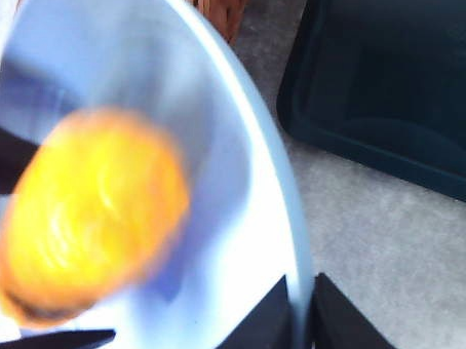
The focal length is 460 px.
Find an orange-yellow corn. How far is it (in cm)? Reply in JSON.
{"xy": [94, 208], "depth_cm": 14.6}
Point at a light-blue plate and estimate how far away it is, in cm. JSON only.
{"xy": [170, 65], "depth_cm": 15.2}
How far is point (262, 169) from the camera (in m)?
0.105
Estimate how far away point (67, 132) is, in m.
0.155
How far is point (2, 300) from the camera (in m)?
0.163
